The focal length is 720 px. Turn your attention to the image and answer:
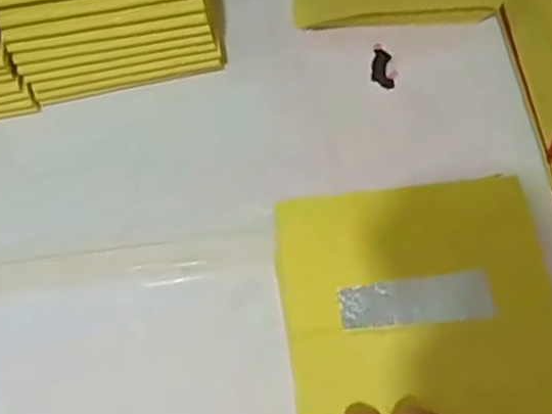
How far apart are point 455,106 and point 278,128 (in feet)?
0.483

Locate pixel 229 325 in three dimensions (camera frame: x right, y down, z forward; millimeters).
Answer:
(-39, 99, 607)

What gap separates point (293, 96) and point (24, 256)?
0.260m

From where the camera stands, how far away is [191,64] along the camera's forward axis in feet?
1.930

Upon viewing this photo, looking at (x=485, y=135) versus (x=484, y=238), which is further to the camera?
(x=485, y=135)

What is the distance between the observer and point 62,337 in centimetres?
59.5

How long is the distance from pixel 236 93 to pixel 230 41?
5.0 centimetres

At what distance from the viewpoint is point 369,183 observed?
57.2cm

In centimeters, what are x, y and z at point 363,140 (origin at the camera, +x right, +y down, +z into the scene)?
(7.2, -5.5, 58.4)

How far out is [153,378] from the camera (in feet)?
1.982

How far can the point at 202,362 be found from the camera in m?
0.609

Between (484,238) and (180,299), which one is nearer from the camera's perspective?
(484,238)

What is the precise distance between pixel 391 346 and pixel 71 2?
1.137 ft

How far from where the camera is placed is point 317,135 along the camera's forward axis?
594 mm

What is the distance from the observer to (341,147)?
58.7 centimetres

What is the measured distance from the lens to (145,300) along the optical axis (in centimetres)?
61.0

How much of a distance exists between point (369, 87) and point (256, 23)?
11.8cm

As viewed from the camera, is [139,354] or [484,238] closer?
[484,238]

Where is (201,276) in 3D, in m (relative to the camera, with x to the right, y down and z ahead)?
(-0.063, 0.058, 0.611)

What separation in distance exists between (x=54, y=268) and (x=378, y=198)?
297mm

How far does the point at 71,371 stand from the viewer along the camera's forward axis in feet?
1.940
